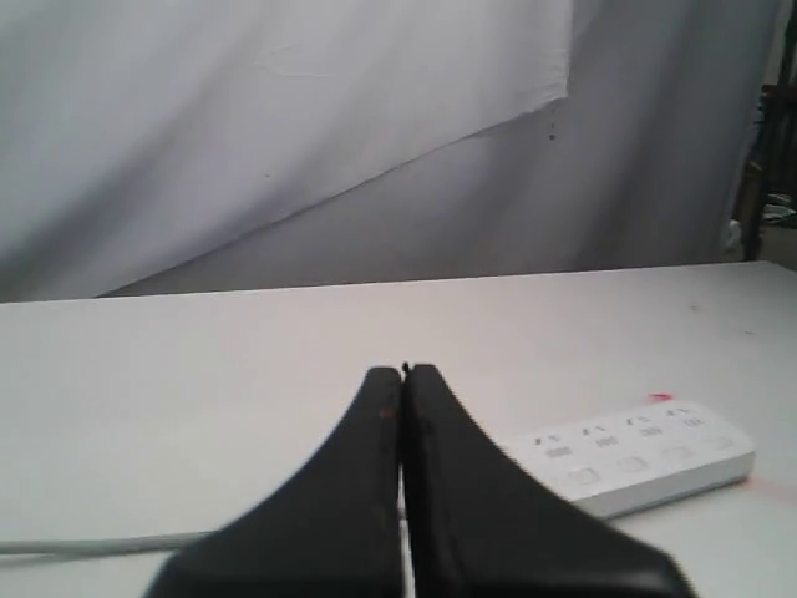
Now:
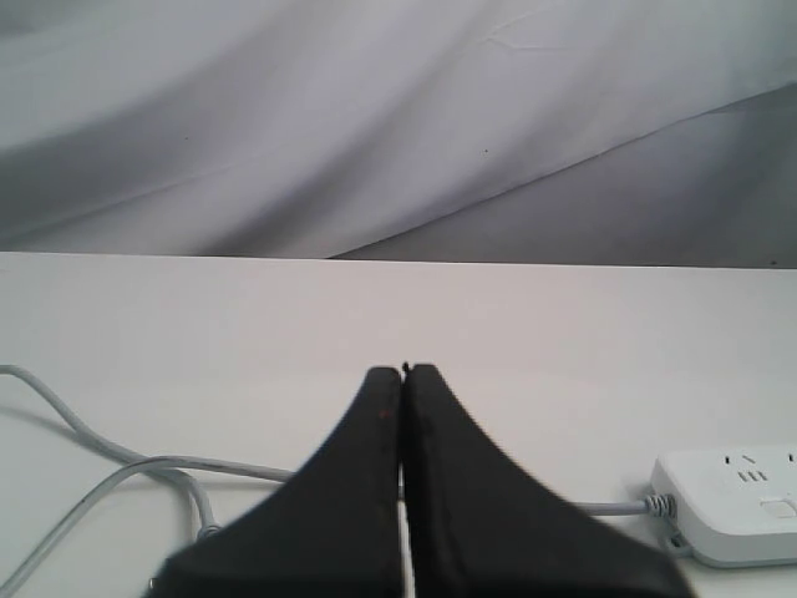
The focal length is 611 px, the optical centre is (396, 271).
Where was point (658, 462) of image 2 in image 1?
hidden
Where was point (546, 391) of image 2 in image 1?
[328, 410]
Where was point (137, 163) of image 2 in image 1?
out of view
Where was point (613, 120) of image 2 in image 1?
[385, 145]
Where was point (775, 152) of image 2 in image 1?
[521, 171]
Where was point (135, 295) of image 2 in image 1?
out of view
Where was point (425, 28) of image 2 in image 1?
[191, 52]
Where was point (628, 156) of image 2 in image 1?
[401, 178]
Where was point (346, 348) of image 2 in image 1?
[114, 394]
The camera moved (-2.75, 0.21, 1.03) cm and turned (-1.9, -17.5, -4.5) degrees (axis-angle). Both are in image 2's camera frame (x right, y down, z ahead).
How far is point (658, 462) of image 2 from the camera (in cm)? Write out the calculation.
Same point in image 1: hidden, so can't triangulate
Depth ≈ 36.9 cm
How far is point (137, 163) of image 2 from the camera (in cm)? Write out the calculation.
Same point in image 1: out of view, so can't triangulate
Depth ≈ 81.2 cm
